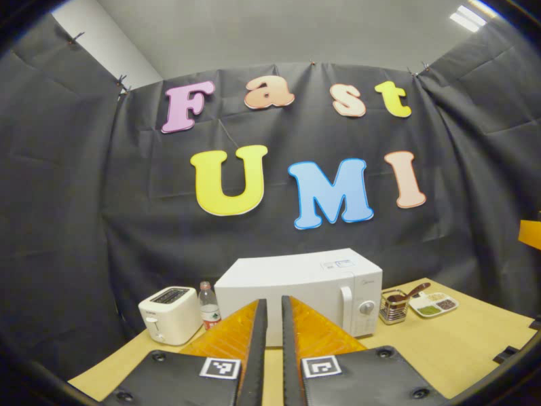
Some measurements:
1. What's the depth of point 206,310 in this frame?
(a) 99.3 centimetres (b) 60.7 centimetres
(b) 60.7 centimetres
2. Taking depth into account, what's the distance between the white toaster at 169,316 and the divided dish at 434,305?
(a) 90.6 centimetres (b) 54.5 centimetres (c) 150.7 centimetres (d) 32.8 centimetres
(a) 90.6 centimetres
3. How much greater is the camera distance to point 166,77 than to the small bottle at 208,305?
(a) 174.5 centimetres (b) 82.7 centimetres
(a) 174.5 centimetres
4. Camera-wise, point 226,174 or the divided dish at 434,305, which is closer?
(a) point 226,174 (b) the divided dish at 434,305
(b) the divided dish at 434,305
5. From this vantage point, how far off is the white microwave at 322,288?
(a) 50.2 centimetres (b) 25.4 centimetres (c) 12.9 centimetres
(a) 50.2 centimetres
